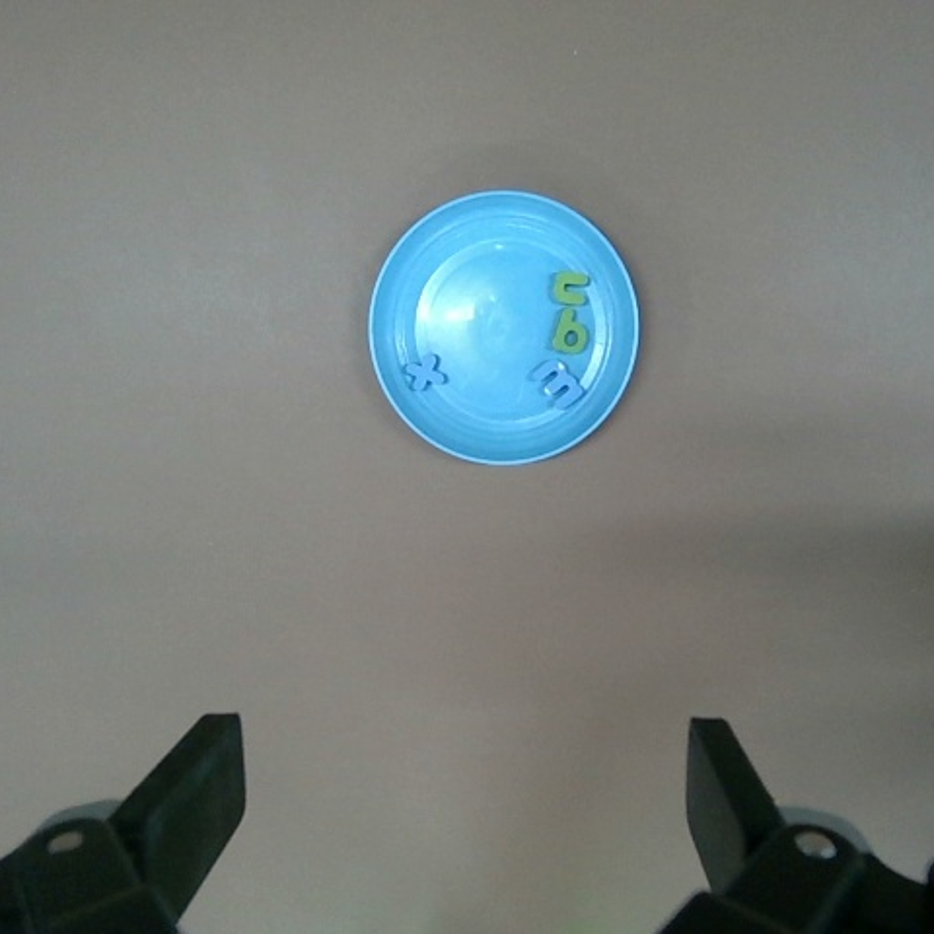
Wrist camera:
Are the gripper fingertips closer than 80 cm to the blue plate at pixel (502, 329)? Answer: yep
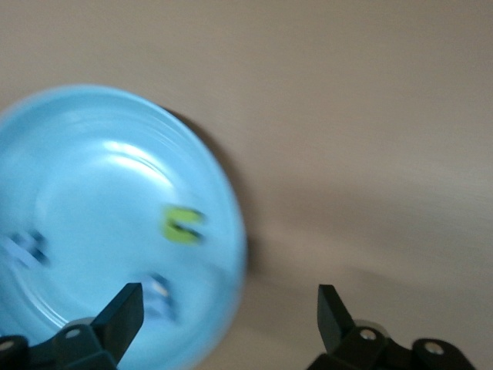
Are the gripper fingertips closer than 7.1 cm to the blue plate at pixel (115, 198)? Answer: nope
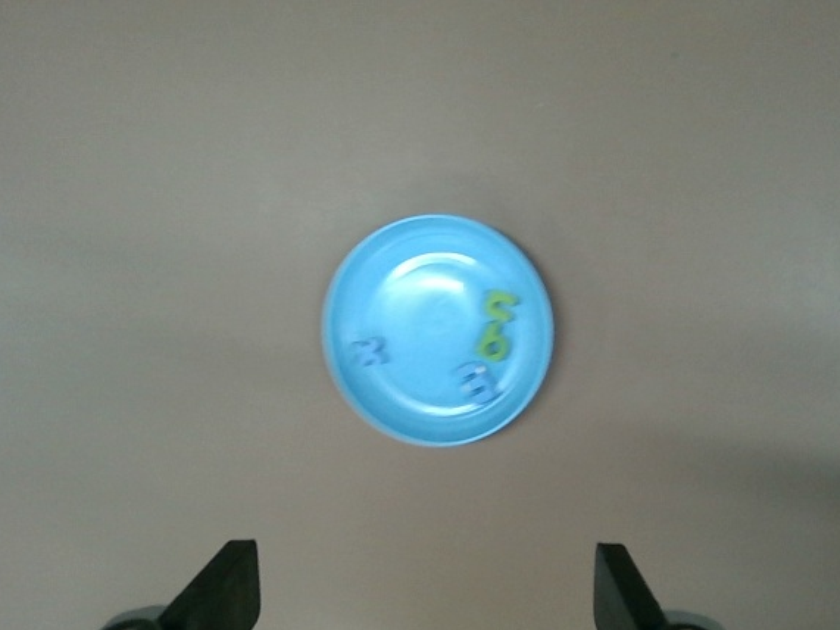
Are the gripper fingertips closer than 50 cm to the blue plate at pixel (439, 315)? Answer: yep
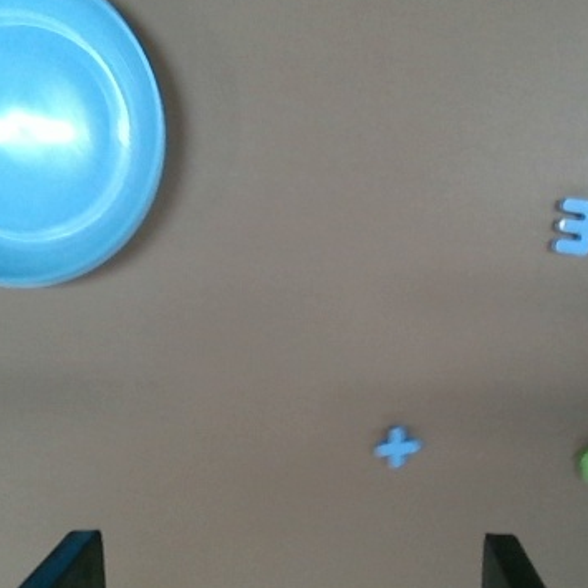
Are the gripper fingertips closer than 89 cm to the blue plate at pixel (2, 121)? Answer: yep
